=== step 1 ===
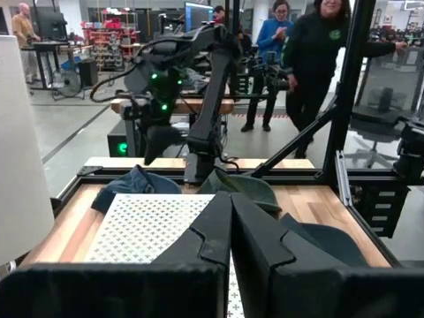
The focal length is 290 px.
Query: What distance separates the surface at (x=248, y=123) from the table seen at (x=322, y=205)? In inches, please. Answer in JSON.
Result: {"value_in": 120.7}
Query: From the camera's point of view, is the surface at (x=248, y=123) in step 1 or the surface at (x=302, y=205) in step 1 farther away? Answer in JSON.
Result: {"value": "surface at (x=248, y=123) in step 1"}
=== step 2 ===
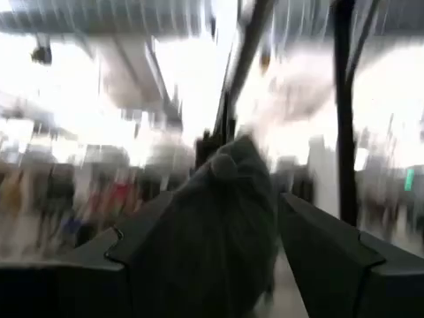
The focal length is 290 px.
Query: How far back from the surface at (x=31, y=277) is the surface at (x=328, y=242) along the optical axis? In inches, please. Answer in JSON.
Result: {"value_in": 1.5}
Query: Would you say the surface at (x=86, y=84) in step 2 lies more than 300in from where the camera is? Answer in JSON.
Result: {"value": false}
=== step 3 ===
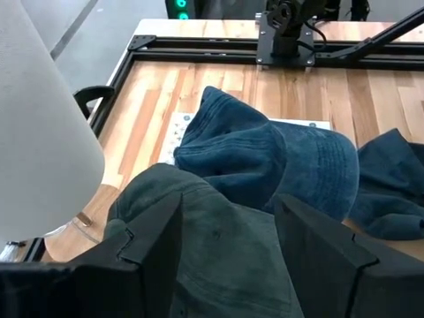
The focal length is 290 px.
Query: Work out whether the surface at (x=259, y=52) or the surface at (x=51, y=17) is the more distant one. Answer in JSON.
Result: {"value": "surface at (x=51, y=17)"}
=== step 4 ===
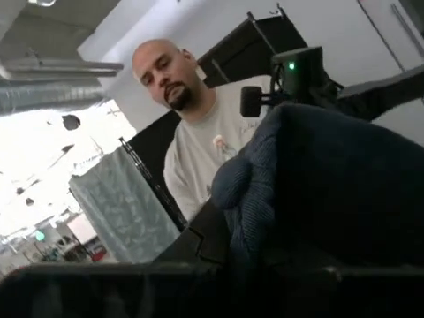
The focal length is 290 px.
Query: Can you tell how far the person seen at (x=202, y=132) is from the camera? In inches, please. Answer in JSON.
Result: {"value_in": 36.0}
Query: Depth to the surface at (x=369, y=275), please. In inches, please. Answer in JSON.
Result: {"value_in": 1.4}
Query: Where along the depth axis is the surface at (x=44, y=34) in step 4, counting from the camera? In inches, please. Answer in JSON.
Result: {"value_in": 98.0}
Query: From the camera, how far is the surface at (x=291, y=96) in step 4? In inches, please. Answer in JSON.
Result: {"value_in": 18.9}
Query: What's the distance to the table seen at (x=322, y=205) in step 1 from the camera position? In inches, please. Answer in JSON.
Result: {"value_in": 29.7}
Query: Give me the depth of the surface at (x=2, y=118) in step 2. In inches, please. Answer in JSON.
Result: {"value_in": 176.7}
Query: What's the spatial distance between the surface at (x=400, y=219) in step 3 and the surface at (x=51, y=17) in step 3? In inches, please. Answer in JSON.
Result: {"value_in": 123.2}
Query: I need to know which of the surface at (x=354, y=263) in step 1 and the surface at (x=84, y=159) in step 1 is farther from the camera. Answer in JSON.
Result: {"value": "surface at (x=84, y=159) in step 1"}
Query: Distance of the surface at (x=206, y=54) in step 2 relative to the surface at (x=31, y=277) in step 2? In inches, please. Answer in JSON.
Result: {"value_in": 127.8}
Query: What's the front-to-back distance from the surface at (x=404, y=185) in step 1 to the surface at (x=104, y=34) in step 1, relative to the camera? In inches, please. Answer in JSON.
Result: {"value_in": 177.6}
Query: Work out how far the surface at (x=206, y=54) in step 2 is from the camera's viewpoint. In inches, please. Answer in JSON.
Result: {"value_in": 121.0}
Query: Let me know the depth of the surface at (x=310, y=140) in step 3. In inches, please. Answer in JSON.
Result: {"value_in": 12.7}
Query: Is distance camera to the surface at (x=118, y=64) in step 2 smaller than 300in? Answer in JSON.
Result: {"value": true}
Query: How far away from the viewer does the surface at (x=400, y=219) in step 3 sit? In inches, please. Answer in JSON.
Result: {"value_in": 15.3}
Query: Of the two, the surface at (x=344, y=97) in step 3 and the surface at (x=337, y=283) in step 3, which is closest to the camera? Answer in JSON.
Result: {"value": "surface at (x=337, y=283) in step 3"}
